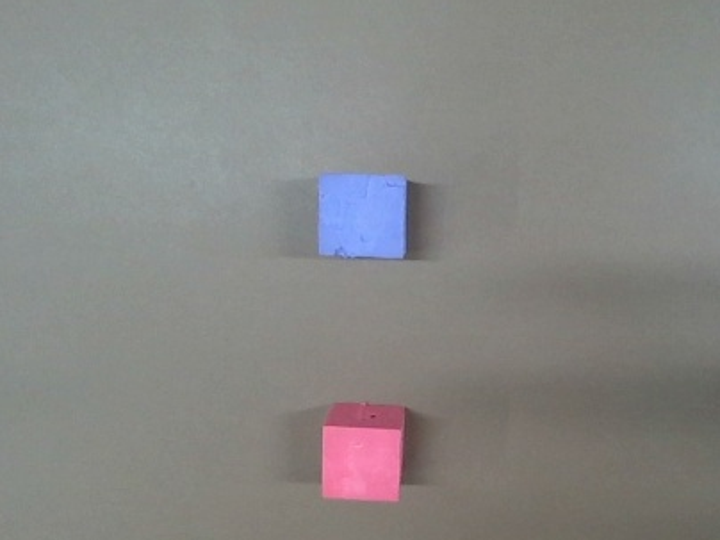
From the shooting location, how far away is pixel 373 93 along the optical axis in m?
0.553

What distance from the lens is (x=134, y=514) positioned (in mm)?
608

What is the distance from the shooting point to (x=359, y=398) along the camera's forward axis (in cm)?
57.8

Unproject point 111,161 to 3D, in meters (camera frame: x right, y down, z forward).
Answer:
(-0.193, -0.084, 0.579)

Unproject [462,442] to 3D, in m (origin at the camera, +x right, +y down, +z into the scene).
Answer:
(0.087, 0.147, 0.572)

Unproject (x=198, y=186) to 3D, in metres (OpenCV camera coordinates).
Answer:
(-0.125, -0.065, 0.574)

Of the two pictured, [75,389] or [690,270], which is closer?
[690,270]

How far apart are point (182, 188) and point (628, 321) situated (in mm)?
376

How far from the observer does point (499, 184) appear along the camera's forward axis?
54.9 cm

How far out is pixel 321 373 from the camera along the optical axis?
579mm

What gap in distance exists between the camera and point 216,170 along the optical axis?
571mm

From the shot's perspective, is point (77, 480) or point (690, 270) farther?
point (77, 480)

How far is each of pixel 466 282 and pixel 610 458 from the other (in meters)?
0.198

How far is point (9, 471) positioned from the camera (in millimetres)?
614

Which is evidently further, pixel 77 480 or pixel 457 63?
pixel 77 480

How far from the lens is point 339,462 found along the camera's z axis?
1.721 feet

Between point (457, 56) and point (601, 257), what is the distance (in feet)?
0.640

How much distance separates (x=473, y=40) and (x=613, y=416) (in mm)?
325

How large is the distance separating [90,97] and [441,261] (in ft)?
0.984

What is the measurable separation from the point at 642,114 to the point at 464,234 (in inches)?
6.63

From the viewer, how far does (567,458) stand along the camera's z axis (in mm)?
564
